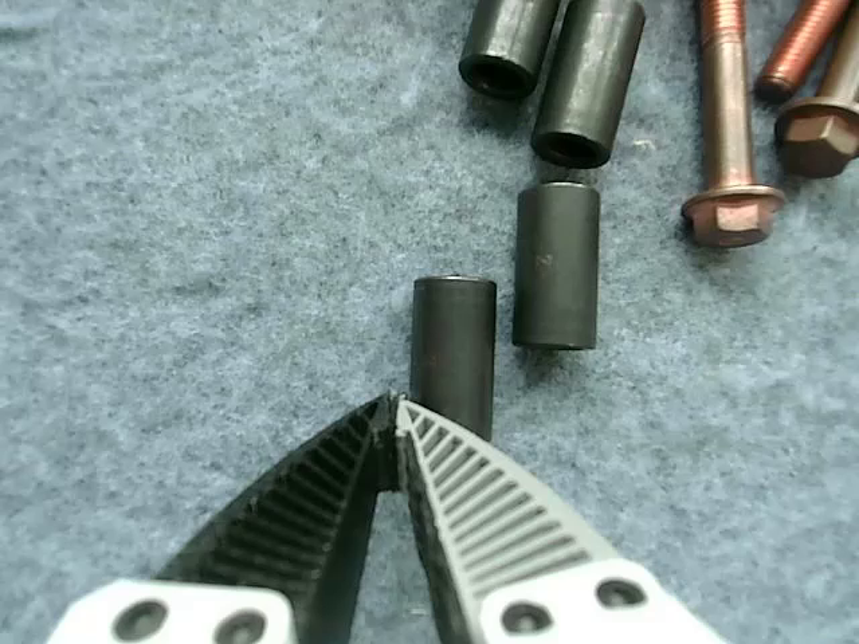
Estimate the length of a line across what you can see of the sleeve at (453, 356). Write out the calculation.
Physical size: about 1.7 cm
Edge pixels: (411, 355), (493, 358)
Size in the image = sqrt((493 - 411)^2 + (358 - 355)^2) = 82 px
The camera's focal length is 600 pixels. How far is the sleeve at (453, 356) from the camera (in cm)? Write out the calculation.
Distance = focal length * physical size / size in the image = 600 * 1.7 / 82 = 12.4 cm
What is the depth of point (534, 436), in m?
0.136
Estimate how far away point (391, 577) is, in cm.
13.3
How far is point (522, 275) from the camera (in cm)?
12.8
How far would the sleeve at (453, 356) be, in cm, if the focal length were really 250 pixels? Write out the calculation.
Distance = focal length * physical size / size in the image = 250 * 1.7 / 82 = 5.2 cm
